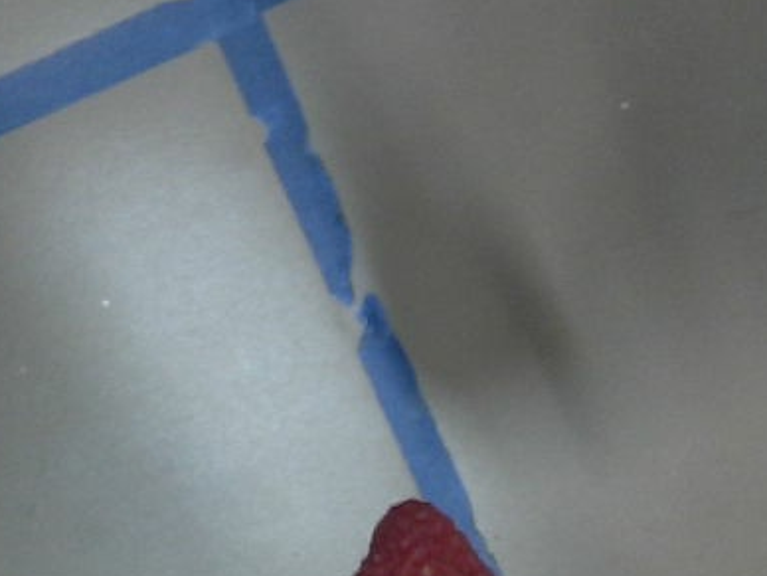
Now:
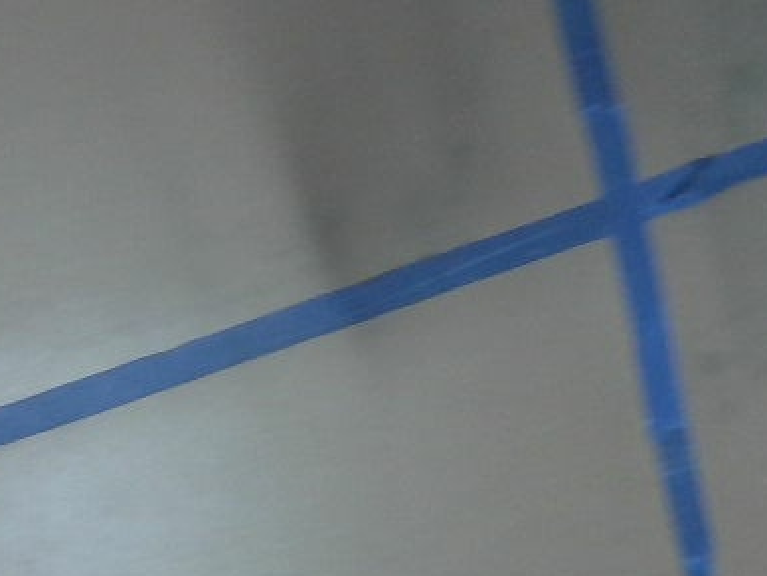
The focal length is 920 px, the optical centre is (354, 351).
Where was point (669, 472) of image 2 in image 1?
out of view
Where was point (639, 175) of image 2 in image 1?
out of view
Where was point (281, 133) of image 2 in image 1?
out of view
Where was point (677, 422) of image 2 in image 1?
out of view
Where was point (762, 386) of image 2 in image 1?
out of view
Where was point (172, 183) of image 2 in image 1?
out of view
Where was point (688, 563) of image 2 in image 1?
out of view
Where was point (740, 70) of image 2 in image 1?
out of view
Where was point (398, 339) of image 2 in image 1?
out of view
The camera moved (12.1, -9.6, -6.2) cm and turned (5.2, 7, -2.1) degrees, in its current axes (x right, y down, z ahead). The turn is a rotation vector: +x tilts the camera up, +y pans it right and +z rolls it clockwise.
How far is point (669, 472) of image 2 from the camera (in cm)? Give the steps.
Match in image 1: out of view, so can't triangulate
Depth by eye ≈ 25.2 cm
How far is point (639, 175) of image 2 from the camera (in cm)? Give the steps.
Match in image 1: out of view, so can't triangulate
Depth by eye ≈ 22.9 cm
